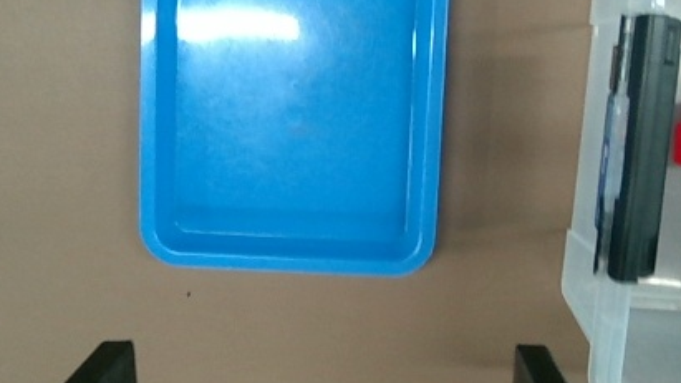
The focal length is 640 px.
**Question:** width of the clasp?
**Answer:** The width of the clasp is 4.3 centimeters.

**Question:** I'd like the distance from the camera to the clasp.
**Answer:** The z-distance from the camera to the clasp is 41.8 centimeters.

**Question:** How long is the clasp from one end to the other?
**Answer:** The longest side of the clasp is approximately 17.7 centimeters.

